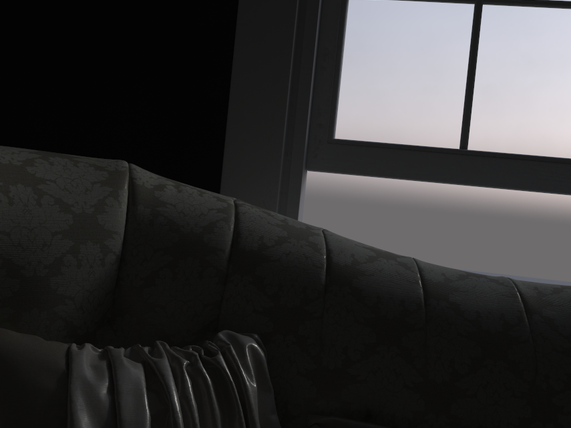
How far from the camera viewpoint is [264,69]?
176 centimetres

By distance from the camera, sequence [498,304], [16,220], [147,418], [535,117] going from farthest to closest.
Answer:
[535,117]
[498,304]
[16,220]
[147,418]

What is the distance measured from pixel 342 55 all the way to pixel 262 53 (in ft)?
0.81

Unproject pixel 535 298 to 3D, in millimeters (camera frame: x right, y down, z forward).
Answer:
(525, 178, 1231)

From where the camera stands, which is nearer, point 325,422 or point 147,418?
point 147,418

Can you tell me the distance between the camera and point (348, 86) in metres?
1.82

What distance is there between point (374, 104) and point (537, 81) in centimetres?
48

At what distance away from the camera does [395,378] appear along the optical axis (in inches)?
44.5

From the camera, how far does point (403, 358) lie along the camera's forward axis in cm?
114

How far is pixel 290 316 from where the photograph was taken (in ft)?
3.84

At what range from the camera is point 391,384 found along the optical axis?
3.71 ft

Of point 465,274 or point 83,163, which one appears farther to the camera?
point 465,274

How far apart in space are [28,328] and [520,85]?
1.46m

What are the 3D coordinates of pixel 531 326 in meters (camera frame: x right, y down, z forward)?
(0.49, 0.22, 1.17)

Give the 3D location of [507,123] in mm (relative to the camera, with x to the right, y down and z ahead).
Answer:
(660, -268, 1747)

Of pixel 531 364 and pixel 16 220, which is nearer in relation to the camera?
pixel 16 220

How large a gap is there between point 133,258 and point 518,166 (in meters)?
1.15

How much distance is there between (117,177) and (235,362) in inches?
18.1

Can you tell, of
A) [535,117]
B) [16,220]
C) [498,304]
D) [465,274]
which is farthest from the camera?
[535,117]

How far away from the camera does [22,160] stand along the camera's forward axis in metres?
1.13

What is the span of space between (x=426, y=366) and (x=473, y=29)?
1.08m

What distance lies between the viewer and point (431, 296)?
1.21 meters

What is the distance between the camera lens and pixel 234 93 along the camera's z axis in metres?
1.77
